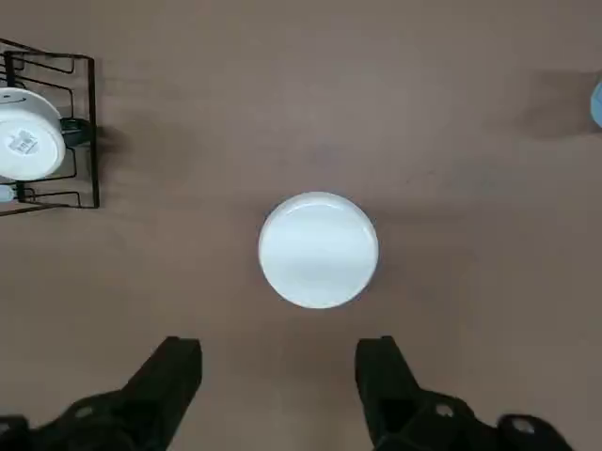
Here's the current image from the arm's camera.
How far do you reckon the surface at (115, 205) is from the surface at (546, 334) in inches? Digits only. 28
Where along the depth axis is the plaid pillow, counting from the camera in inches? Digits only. No plaid pillow visible.
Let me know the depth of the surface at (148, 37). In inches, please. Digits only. 20
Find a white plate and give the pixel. (319, 249)
